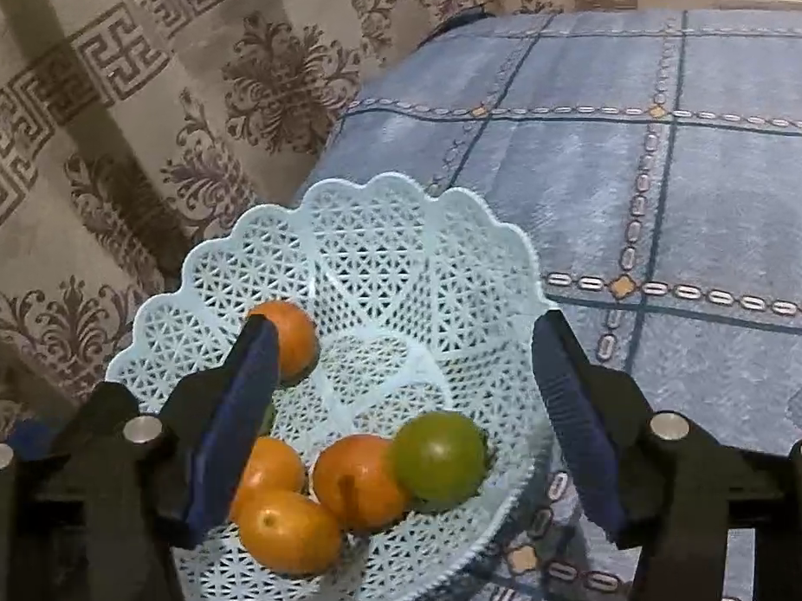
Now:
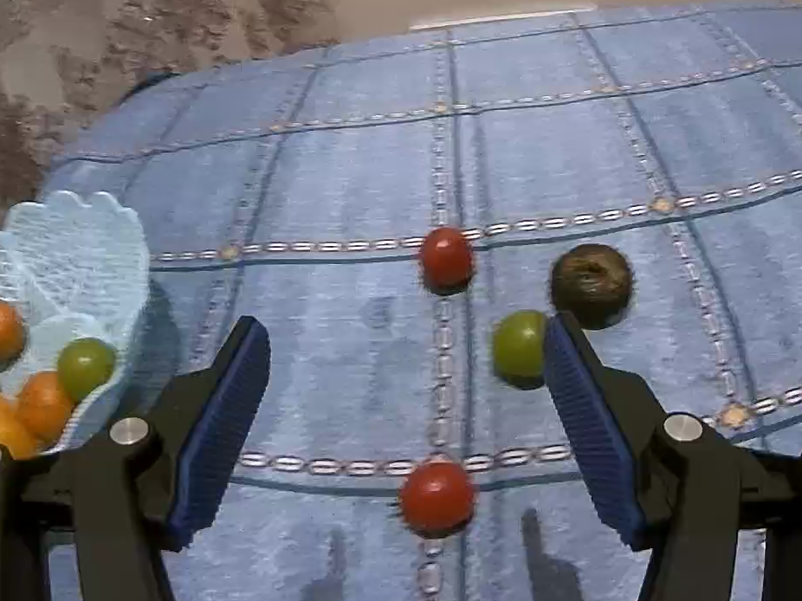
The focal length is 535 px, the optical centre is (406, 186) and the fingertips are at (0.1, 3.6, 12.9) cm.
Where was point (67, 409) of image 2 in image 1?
[397, 494]
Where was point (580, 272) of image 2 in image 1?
out of view
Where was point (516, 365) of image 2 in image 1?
out of view
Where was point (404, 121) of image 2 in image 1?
out of view
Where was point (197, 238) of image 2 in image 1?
[574, 256]
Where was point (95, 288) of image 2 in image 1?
[427, 306]
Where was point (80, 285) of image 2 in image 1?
[401, 295]
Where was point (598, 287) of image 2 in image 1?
out of view
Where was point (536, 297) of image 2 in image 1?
out of view
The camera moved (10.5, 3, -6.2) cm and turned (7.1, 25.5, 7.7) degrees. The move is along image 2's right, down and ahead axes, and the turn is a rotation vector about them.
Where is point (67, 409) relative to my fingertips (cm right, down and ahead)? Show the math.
Match in image 1: (397, 494)
Lens distortion: too large to triangulate
Depth ≈ 20.3 cm
Right of the camera ≈ -16.3 cm
Down from the camera ≈ 10.7 cm
From the fingertips = (right, down, depth) - fingertips = (-16.3, 10.7, 20.3) - (0.1, 3.6, 12.9) = (-16.4, 7.1, 7.4) cm
Would the fingertips close on that exact spot? no
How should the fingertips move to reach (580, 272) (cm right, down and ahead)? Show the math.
Match in image 1: out of view, so can't triangulate
Depth ≈ 22.7 cm
Right of the camera ≈ 7.7 cm
Down from the camera ≈ 3.8 cm
From the fingertips = (right, down, depth) - fingertips = (7.7, 3.8, 22.7) - (0.1, 3.6, 12.9) = (7.6, 0.2, 9.8) cm
Would the fingertips close on that exact spot? no
